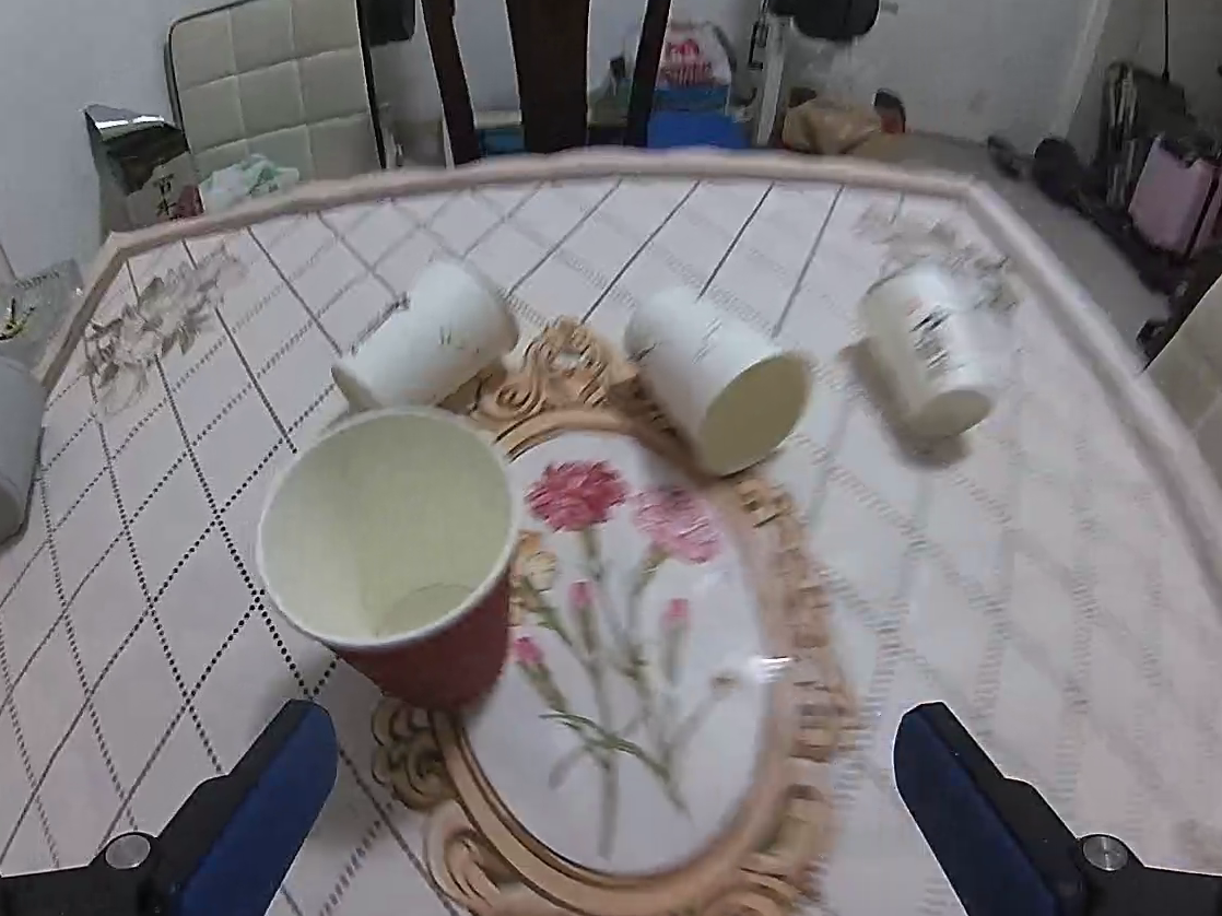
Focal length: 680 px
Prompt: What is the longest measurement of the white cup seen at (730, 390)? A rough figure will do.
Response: Somewhere around 10 centimetres.

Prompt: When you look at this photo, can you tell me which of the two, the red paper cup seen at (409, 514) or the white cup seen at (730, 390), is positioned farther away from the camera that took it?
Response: the white cup

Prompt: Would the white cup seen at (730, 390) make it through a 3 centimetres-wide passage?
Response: No

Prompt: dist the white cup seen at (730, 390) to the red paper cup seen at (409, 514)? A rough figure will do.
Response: Around 16 centimetres.

